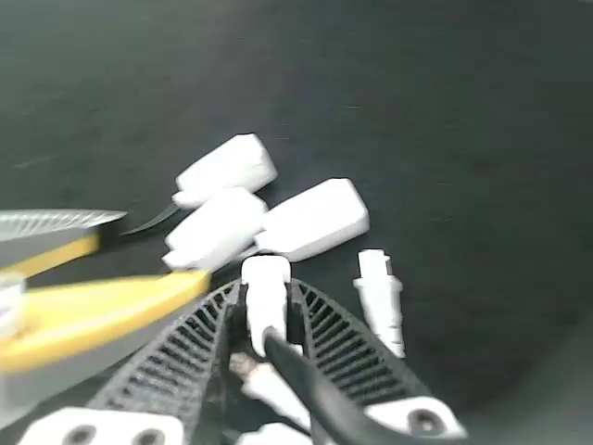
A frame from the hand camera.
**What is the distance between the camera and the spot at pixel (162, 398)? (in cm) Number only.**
8.1

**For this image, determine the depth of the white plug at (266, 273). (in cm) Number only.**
12.8

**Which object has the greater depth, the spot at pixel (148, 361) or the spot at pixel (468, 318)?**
spot at pixel (468, 318)

